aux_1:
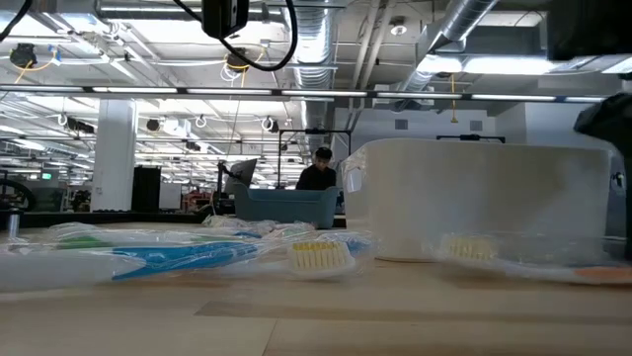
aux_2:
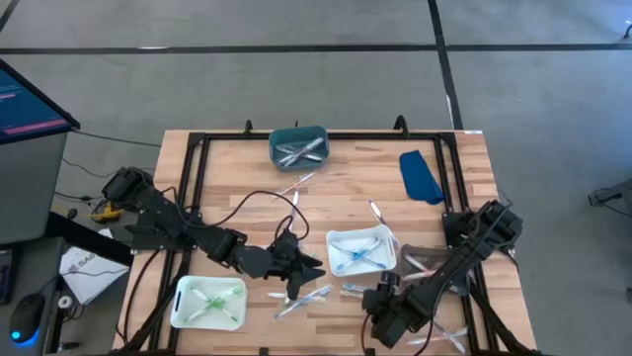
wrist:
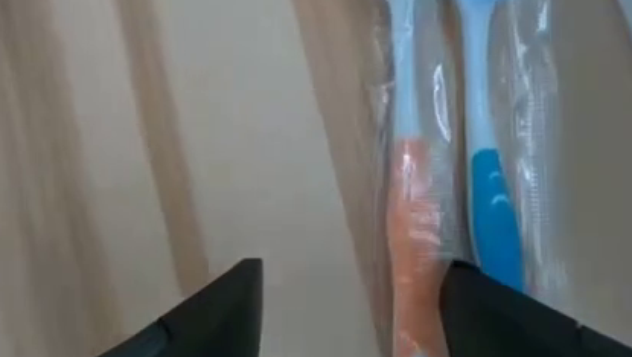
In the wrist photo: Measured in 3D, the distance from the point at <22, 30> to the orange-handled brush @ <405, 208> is 4 in.
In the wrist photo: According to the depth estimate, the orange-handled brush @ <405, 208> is 5 in from the camera.
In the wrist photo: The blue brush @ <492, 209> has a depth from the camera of 5 in.
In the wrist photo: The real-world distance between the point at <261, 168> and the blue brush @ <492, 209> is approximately 2 in.
